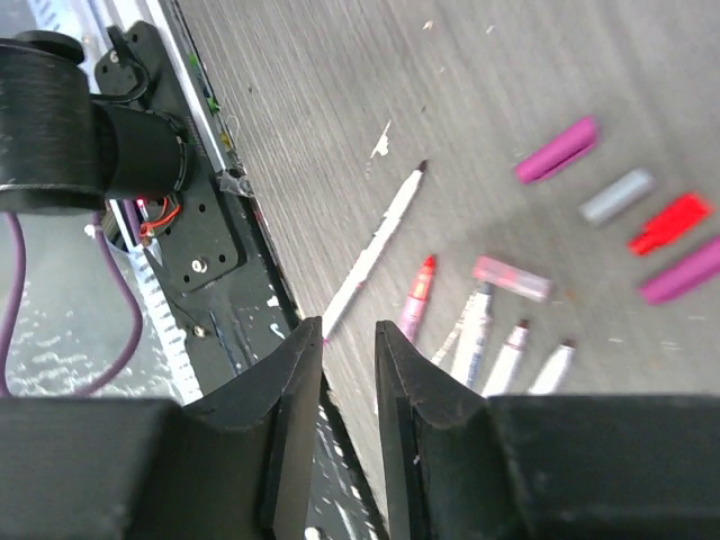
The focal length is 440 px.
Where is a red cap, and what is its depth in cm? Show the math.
Pixel: (689, 208)
Edges: (659, 213), (677, 236)
Span in the image = √((677 - 659)² + (236 - 213)²) = 29 px
Physical span ≈ 1.3 cm
Depth = focal length · physical span / span in the image = 440 · 1.3 / 29 = 19.7 cm
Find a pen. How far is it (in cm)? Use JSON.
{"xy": [394, 214], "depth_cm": 26.3}
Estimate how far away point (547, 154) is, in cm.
22.0
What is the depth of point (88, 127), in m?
0.236
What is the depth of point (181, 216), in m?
0.330
